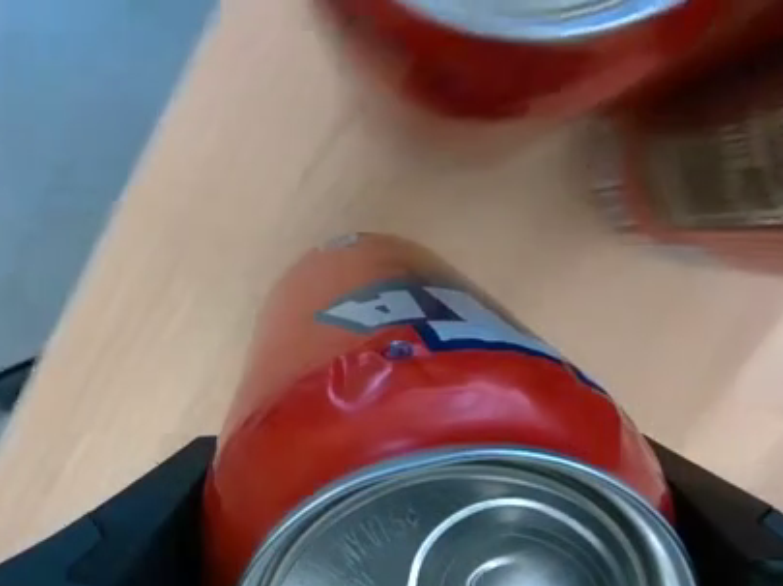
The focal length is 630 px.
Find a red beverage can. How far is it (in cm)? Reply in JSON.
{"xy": [439, 494], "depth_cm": 6.5}
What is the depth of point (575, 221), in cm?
19.2
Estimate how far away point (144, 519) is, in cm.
7.3
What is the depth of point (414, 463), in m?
0.06
